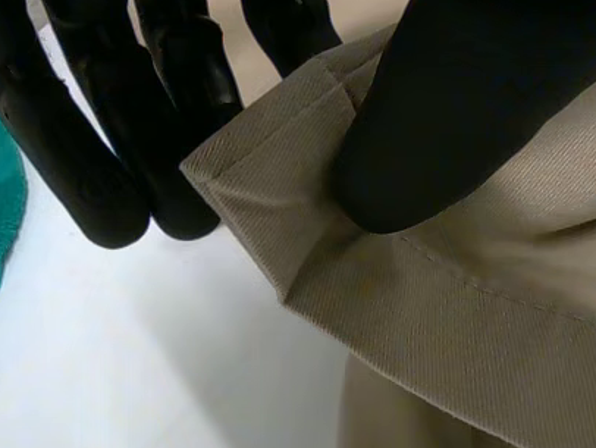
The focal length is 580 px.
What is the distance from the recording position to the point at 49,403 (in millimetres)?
248

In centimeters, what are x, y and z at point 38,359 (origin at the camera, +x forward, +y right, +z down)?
(26.9, -12.6, 6.6)

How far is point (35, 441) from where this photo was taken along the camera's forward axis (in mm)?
238

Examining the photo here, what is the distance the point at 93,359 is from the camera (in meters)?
0.254

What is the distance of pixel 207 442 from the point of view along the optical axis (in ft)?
0.666

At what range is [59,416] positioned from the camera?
241 millimetres

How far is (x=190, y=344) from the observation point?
235mm

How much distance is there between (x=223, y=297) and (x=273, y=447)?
7.2cm

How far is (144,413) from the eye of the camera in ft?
0.731

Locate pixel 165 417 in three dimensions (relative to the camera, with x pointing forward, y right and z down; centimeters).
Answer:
(21.7, -5.1, 7.5)

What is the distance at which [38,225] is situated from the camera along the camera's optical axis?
0.346m

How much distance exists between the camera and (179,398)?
22.0 centimetres

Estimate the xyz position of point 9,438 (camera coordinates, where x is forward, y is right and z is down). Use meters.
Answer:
(0.246, -0.130, 0.097)
